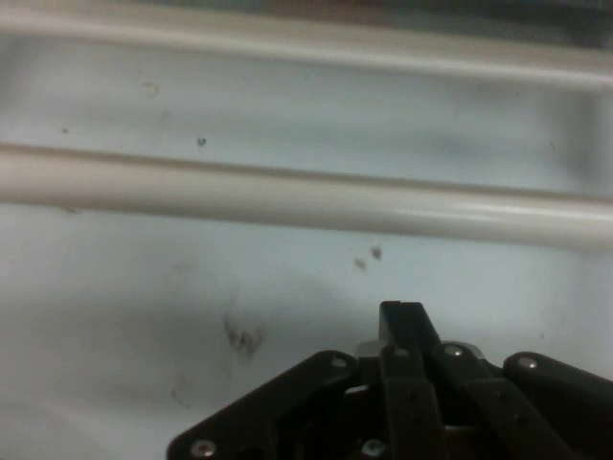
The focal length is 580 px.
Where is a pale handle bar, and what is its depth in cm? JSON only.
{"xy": [306, 197], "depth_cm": 17.3}
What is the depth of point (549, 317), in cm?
28.8
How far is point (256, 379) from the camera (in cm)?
25.8
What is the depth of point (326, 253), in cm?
29.5
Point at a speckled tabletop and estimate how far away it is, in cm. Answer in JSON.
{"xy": [145, 316], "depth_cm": 26.7}
